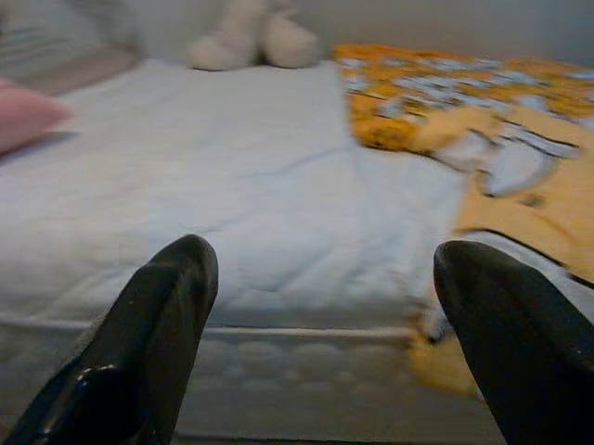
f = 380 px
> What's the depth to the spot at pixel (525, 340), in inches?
2.6 in
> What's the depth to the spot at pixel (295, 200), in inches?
20.3 in
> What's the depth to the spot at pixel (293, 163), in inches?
24.1 in
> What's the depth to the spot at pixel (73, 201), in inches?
20.4 in
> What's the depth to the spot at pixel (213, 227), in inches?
18.7 in
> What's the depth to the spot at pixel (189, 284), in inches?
3.1 in
